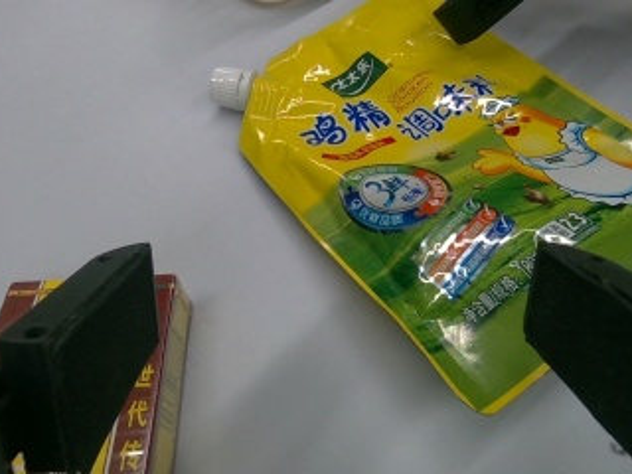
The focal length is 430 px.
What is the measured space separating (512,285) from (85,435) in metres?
0.12

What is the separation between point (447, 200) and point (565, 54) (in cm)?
16.0

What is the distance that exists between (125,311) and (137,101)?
0.19m

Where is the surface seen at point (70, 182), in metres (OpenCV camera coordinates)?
(-0.119, -0.026, 0.201)

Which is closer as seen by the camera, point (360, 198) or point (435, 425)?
point (435, 425)

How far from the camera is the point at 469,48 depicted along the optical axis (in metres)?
0.23

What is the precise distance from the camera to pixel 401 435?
0.14 meters

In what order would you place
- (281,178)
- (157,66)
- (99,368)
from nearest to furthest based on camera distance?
(99,368), (281,178), (157,66)

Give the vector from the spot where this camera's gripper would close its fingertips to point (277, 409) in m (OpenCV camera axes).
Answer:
(-0.017, 0.050, 0.029)

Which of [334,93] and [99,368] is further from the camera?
[334,93]

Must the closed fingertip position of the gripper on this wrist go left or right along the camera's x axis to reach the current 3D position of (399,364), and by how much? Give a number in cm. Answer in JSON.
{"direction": "right", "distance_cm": 2.5}

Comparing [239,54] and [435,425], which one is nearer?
[435,425]

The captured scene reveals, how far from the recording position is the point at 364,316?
0.16 m

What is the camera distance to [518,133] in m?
0.19

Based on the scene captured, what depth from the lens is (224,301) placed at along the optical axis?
6.51 inches

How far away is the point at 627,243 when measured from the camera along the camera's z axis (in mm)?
143

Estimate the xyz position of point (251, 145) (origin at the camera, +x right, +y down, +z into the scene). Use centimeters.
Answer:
(-3.0, -4.3, 20.1)

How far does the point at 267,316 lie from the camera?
16.2 cm

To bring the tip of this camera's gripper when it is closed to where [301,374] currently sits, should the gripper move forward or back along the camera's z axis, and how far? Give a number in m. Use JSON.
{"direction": "forward", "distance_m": 0.035}

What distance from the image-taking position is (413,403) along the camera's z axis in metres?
0.14

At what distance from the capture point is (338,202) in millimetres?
169

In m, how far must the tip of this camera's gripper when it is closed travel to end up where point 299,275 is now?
0.06

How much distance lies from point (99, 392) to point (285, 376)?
8.6 cm

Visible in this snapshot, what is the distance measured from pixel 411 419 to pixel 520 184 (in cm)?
9.3

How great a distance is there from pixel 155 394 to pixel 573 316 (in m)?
0.11

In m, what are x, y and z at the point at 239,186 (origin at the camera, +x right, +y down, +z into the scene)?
(-0.036, -0.023, 0.198)

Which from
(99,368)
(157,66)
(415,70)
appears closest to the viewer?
(99,368)
